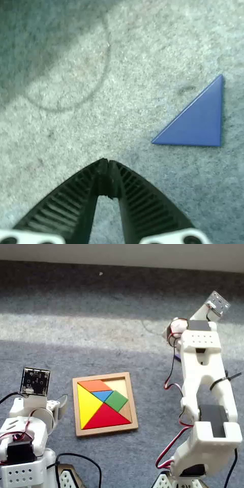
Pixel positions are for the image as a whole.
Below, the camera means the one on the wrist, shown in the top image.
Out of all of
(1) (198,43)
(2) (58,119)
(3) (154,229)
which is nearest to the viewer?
(3) (154,229)

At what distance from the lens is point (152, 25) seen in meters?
0.17

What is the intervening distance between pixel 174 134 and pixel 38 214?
105mm

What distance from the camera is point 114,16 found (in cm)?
17.5

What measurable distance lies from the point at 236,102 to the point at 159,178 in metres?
0.08

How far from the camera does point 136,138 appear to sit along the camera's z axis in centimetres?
17.8

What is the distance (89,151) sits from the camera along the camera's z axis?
0.19m

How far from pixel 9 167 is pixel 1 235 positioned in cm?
15.6

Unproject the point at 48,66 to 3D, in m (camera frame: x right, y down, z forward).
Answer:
(-0.062, -0.047, 0.193)

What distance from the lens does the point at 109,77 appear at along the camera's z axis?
0.18 meters

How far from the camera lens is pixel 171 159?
0.17m

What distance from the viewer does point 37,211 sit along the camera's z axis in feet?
0.28

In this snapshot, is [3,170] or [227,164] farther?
[3,170]

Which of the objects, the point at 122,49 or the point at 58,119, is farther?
the point at 58,119

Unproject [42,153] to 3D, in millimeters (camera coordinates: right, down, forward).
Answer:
(-70, 28, 203)

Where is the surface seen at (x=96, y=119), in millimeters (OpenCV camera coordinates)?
(-21, -2, 186)

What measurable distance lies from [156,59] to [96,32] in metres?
0.05

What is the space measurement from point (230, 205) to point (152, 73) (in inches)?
4.35

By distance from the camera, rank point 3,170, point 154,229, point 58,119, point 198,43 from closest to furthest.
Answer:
point 154,229
point 198,43
point 58,119
point 3,170

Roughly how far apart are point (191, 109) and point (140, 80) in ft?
0.14

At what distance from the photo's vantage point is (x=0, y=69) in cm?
20.7

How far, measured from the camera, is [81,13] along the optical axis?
18.2 cm

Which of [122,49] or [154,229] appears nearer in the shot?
[154,229]
